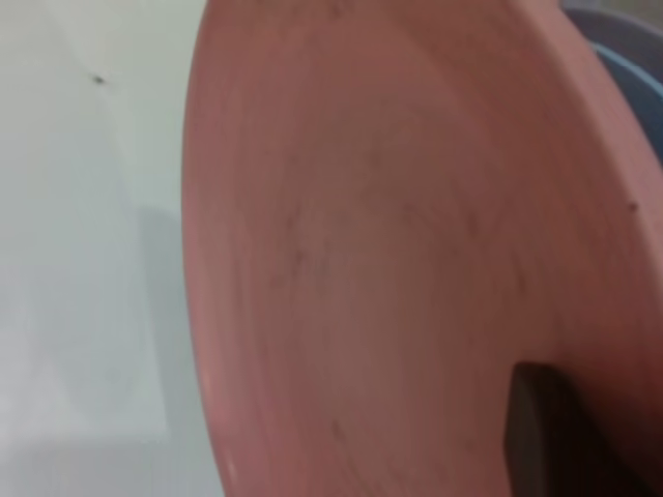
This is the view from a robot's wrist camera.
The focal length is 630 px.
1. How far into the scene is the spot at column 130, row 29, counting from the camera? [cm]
approx. 37.6 centimeters
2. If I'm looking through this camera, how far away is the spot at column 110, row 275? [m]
approx. 0.333 meters
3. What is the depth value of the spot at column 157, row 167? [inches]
approx. 14.2 inches
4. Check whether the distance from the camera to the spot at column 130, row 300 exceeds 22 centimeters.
yes
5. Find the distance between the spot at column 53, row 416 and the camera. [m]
approx. 0.305 meters
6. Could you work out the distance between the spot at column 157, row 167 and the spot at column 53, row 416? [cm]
approx. 14.4 centimeters
